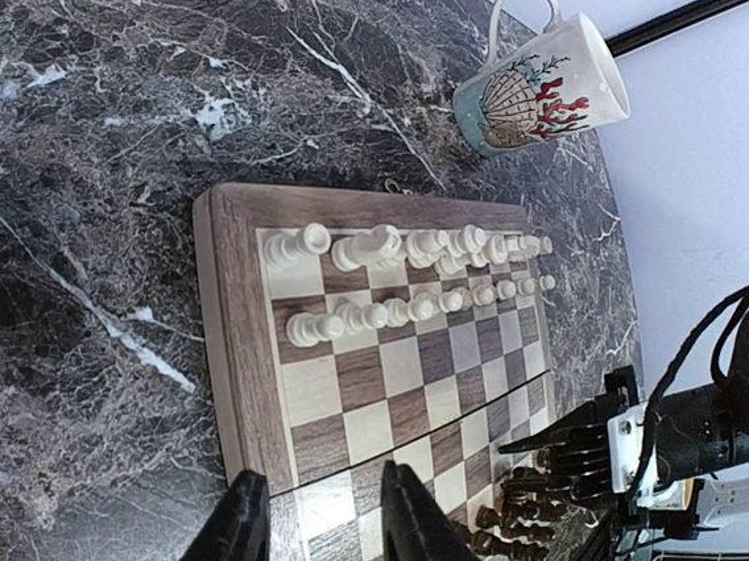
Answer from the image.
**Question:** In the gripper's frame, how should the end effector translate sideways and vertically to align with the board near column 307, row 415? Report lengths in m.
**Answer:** 0.007 m left; 0.065 m down.

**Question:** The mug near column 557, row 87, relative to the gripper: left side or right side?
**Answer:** right

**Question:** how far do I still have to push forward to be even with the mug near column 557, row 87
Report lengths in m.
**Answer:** 0.254 m forward.

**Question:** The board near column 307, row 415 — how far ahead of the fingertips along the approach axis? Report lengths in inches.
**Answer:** 3.5 in forward.

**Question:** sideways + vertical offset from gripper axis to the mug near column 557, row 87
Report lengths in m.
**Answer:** 0.177 m right; 0.077 m up.

